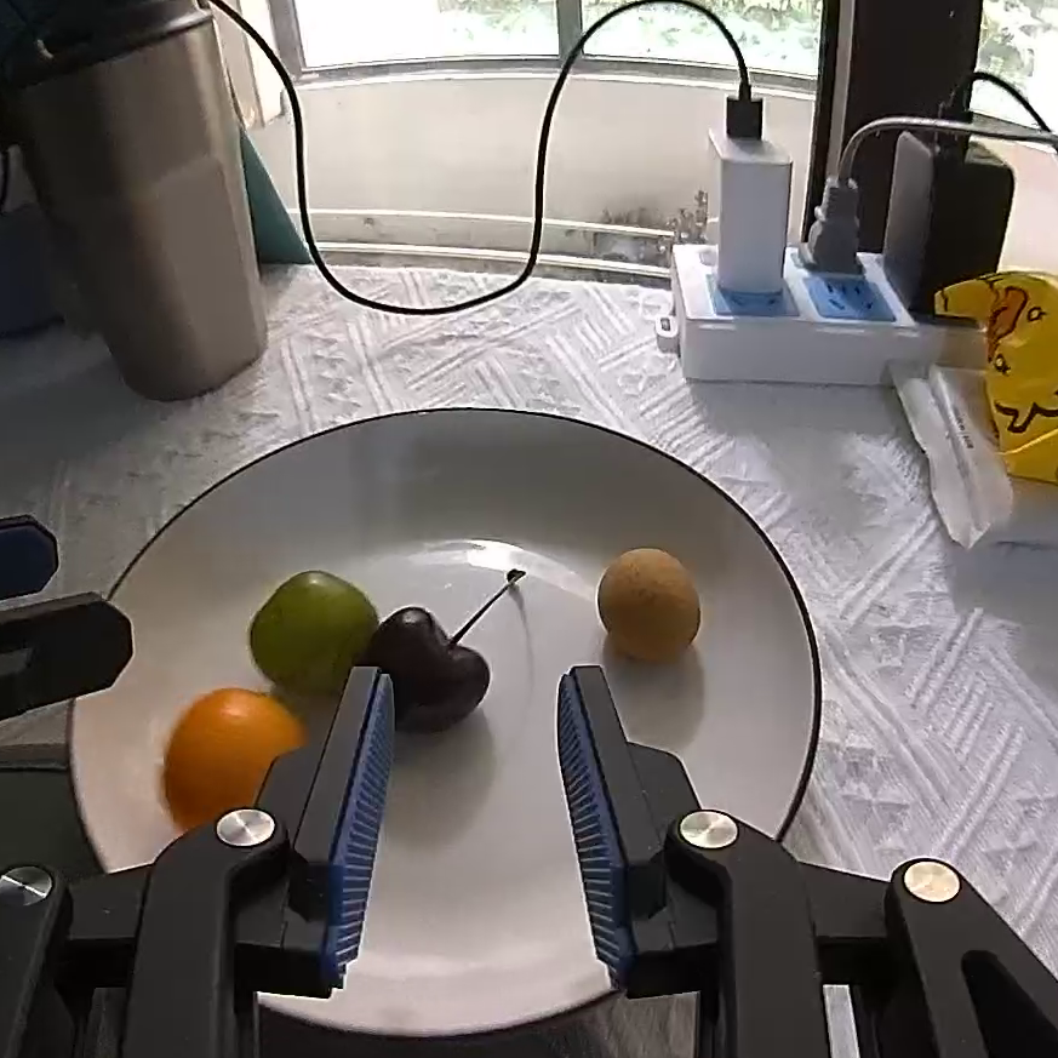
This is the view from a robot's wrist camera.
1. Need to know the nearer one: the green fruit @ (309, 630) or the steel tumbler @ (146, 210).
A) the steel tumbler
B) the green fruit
B
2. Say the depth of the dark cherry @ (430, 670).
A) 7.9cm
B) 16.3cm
B
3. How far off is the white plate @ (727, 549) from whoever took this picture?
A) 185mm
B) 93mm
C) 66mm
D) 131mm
A
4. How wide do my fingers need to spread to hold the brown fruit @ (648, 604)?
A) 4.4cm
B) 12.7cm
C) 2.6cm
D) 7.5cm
C
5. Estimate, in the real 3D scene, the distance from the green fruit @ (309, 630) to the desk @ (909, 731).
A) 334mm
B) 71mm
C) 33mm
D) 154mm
D
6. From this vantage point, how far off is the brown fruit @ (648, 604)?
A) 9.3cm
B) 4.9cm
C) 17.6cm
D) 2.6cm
C
